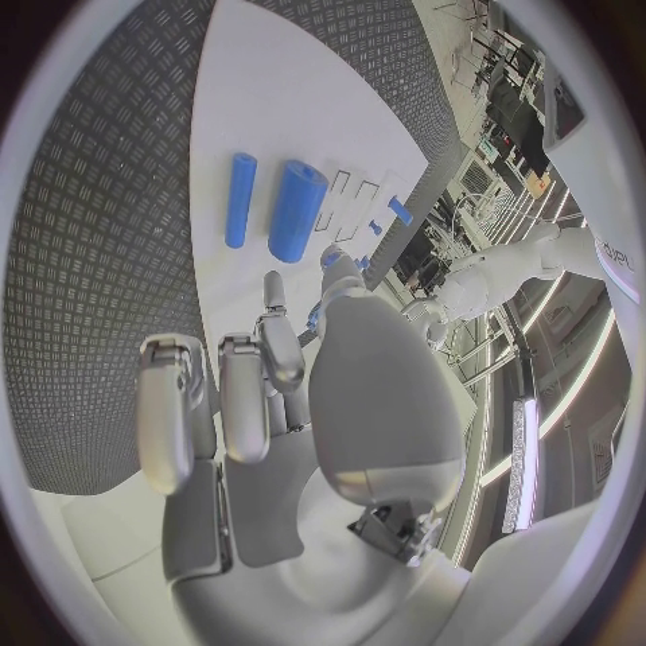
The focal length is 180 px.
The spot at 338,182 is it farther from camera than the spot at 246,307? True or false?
False.
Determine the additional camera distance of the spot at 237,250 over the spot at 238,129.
63 millimetres.
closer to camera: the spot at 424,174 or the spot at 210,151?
The spot at 210,151.
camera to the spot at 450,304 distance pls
319 millimetres.
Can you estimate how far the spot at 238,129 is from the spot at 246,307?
149 millimetres.
